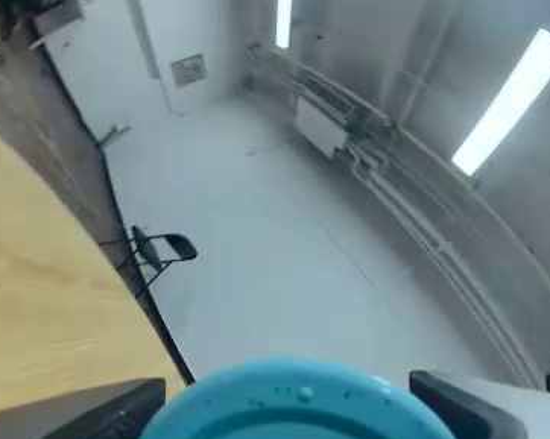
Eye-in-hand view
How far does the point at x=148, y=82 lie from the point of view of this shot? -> ~445.5 centimetres
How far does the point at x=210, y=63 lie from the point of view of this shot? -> ~487.2 centimetres
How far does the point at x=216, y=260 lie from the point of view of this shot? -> ~318.2 centimetres
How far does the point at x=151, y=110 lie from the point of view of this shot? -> ~493.7 centimetres
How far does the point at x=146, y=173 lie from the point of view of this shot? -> ~420.0 centimetres
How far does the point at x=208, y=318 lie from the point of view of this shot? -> ~272.3 centimetres
